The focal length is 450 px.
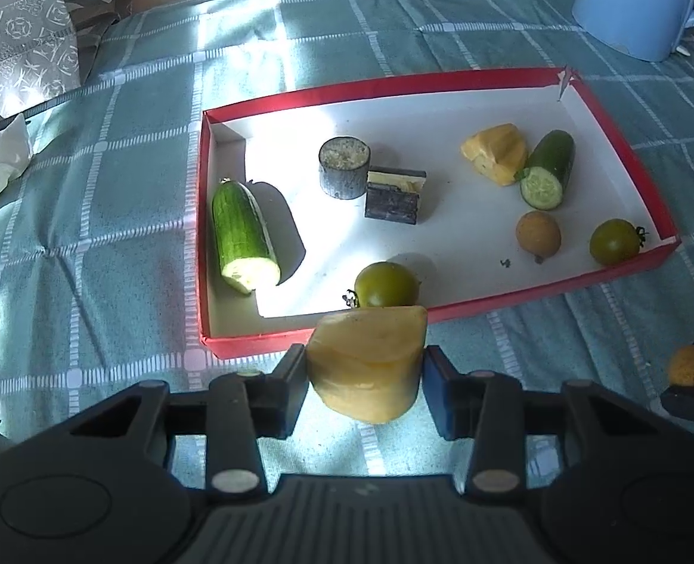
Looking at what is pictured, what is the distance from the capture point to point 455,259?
0.910 ft

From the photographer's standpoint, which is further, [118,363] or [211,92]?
[211,92]

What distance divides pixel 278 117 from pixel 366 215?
0.384ft

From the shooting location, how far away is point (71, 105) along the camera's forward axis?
1.230 feet

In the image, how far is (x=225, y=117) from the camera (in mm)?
314

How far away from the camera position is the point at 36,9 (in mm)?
297

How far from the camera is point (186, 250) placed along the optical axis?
0.936ft

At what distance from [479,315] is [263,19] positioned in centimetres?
39.6

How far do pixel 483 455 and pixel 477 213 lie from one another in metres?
0.245

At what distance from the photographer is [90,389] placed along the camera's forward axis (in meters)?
0.240

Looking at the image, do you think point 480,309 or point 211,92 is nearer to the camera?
point 480,309

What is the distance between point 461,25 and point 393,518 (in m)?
0.494

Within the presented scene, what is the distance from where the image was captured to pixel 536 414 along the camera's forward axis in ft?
0.290

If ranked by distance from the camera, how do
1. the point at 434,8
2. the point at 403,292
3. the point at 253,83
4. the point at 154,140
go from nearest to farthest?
1. the point at 403,292
2. the point at 154,140
3. the point at 253,83
4. the point at 434,8

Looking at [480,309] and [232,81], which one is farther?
[232,81]

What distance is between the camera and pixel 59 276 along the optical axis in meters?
0.278

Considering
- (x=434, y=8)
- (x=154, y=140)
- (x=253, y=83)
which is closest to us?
(x=154, y=140)

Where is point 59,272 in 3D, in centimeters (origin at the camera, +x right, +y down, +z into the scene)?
(-21.3, -0.3, 28.0)

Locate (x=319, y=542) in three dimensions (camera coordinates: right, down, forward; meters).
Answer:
(-0.004, 0.035, 0.052)

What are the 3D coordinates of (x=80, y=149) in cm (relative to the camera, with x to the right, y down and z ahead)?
(-24.4, -11.4, 33.9)

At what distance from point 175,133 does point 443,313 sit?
26.8 cm

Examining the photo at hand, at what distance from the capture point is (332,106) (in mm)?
326

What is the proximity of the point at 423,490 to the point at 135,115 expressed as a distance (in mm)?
407
